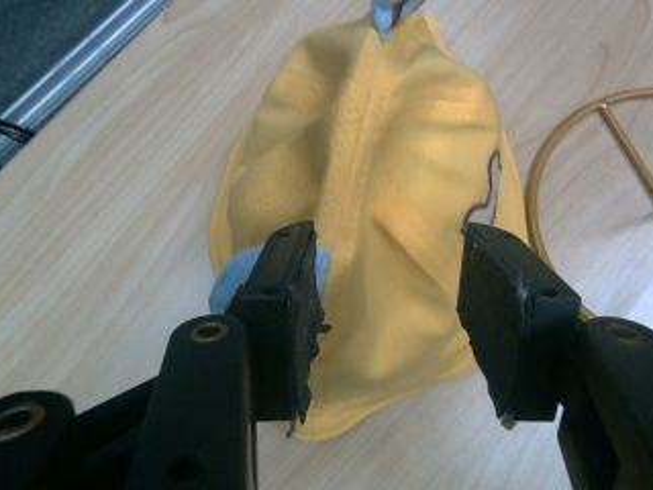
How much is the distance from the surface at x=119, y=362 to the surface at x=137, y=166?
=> Approximately 12 centimeters
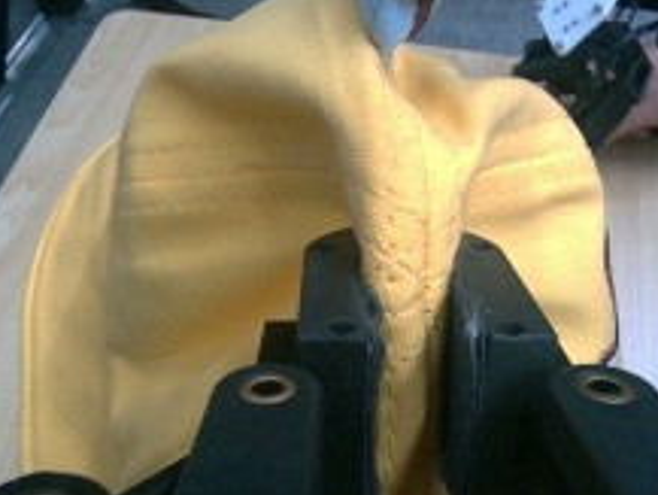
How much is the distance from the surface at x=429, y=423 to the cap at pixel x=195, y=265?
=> Approximately 8 centimeters
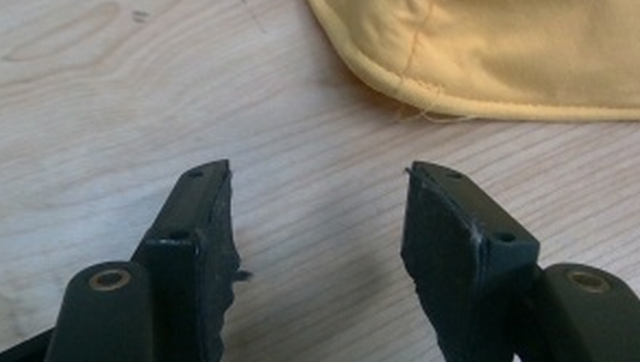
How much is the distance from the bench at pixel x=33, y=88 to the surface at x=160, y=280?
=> Approximately 9 centimeters
